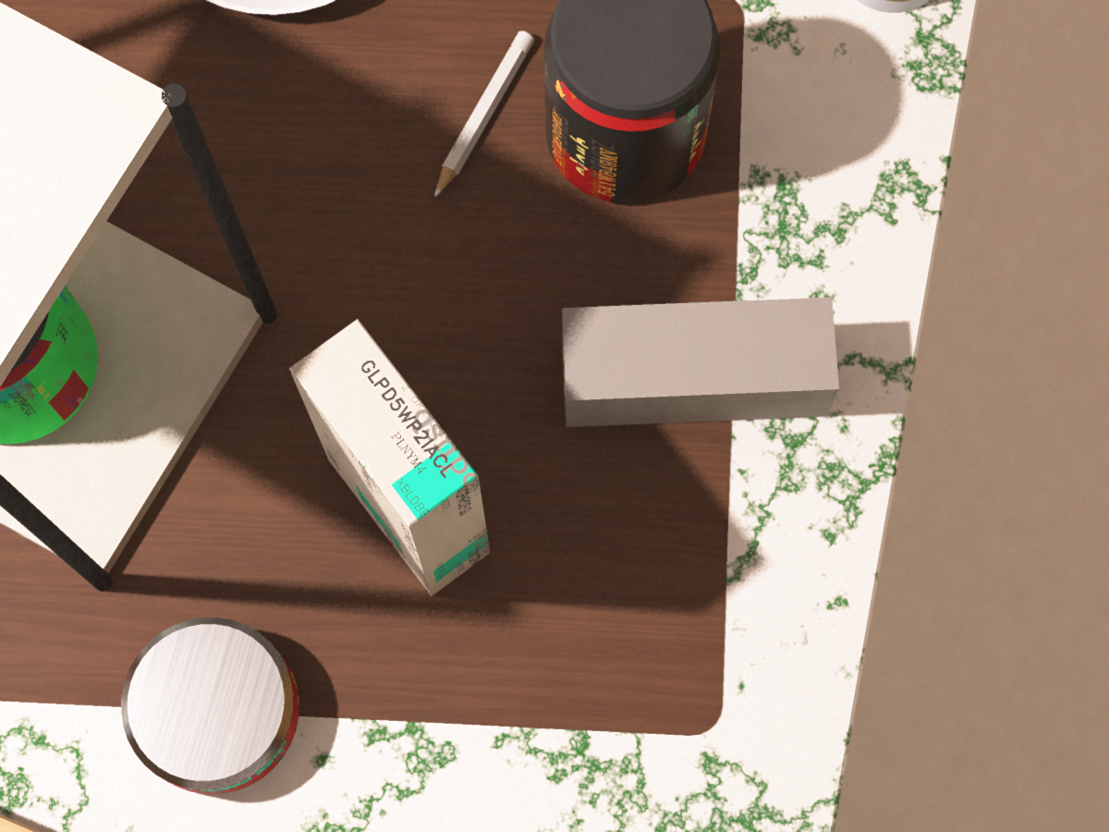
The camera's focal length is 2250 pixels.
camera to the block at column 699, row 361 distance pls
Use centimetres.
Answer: 112.6 cm.
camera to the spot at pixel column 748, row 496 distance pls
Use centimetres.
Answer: 116.6 cm.
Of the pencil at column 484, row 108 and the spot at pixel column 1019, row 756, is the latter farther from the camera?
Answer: Yes.
